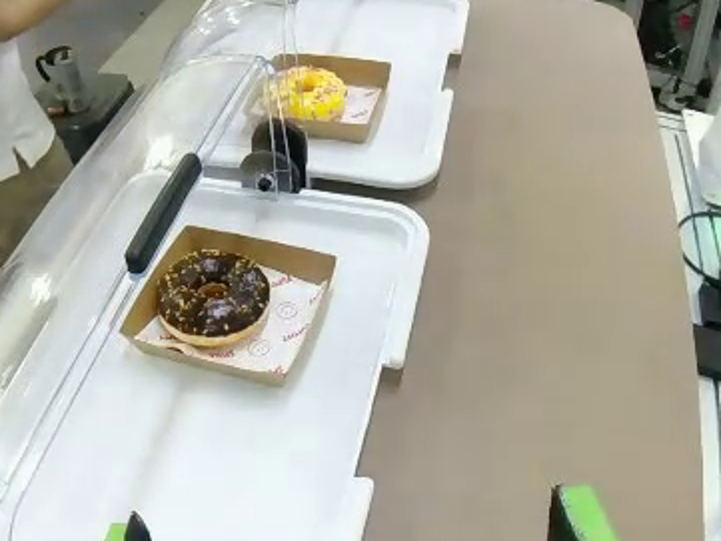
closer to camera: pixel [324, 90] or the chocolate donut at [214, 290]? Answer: the chocolate donut at [214, 290]
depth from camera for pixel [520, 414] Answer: 54.3 centimeters
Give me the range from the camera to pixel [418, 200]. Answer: 70.7 centimeters
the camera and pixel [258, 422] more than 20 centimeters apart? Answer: yes
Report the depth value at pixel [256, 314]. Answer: 56.2 centimeters
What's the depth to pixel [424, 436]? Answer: 52.7 centimeters
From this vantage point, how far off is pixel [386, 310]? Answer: 59.7 centimeters
